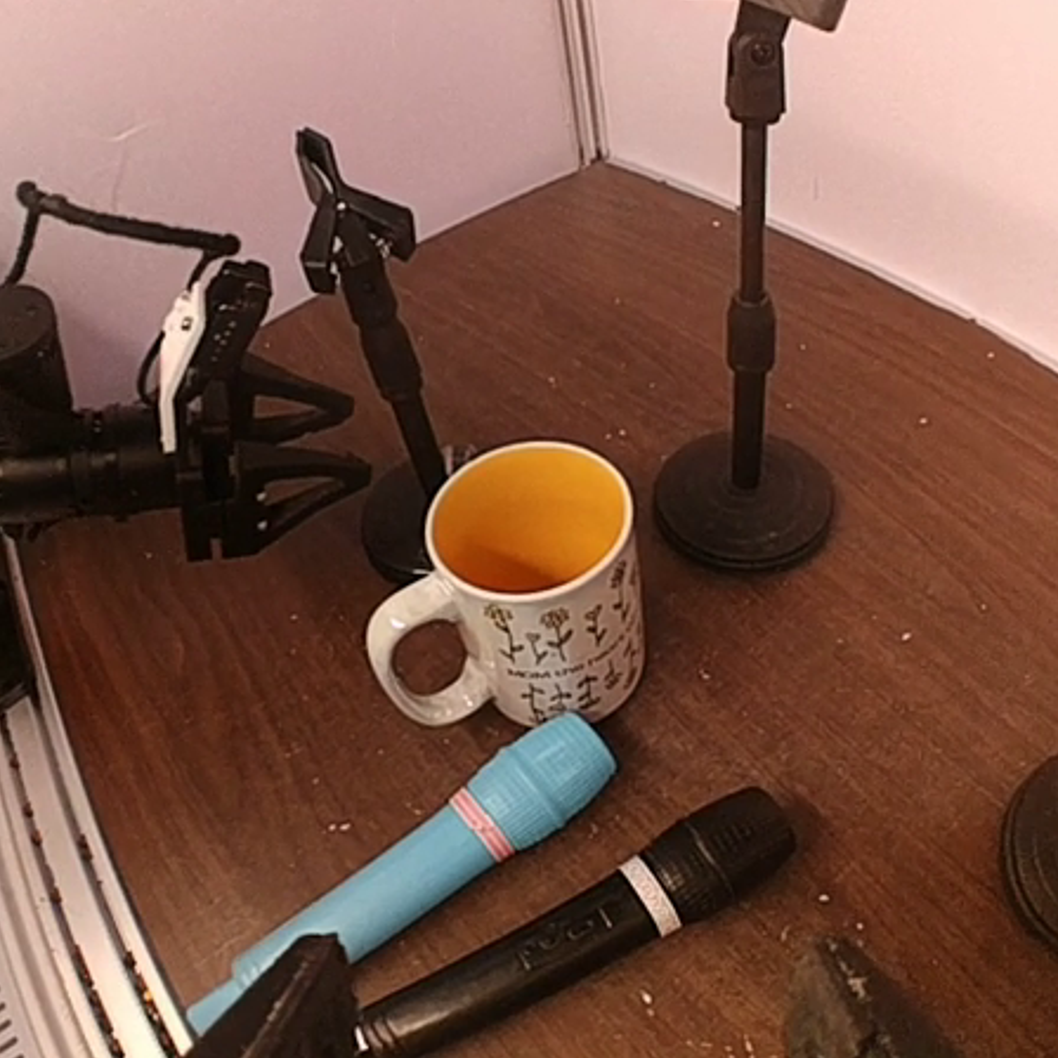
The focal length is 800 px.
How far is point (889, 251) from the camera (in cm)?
62.9
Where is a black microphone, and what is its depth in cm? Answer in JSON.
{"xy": [728, 846], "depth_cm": 30.9}
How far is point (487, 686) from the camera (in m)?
0.38
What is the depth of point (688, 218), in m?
0.72
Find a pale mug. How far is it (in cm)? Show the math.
Position in the image: (530, 523)
Opposite edges: (505, 447), (505, 714)
Span in the image = 714 - 447 = 267 px
Physical span ~ 12.9 cm
Depth = focal length * physical span / span in the image = 800 * 12.9 / 267 = 38.7 cm
